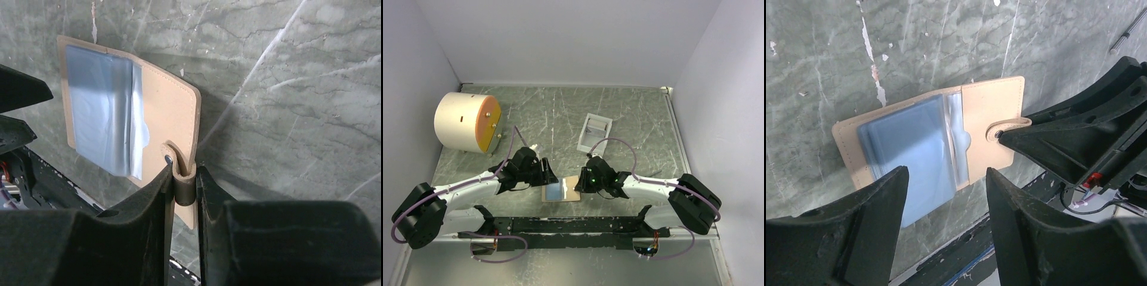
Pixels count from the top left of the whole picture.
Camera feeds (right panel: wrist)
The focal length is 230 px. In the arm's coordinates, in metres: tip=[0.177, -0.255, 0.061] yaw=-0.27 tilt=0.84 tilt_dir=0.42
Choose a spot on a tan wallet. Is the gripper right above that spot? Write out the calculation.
Tan wallet: at (992, 125)
Where the gripper would land: (922, 153)
Error right in the picture ≈ 0.077 m
Error up in the picture ≈ 0.008 m
Picture right, in the arm's axes = (cos(yaw), sin(yaw)) = (cos(-0.27), sin(-0.27)) = (0.964, -0.267)
Picture up, in the arm's axes = (-sin(yaw), cos(yaw)) = (0.267, 0.964)
Move = error right · picture right + error up · picture up = 0.077 · (0.964, -0.267) + 0.008 · (0.267, 0.964) = (0.076, -0.013) m
Goal = tip + move = (0.177, -0.255) + (0.076, -0.013) = (0.253, -0.268) m
Length of the move = √(0.076² + (-0.013)²) = 0.077 m
Lined up (within 0.02 m)? 0.077 ≥ 0.02, so no
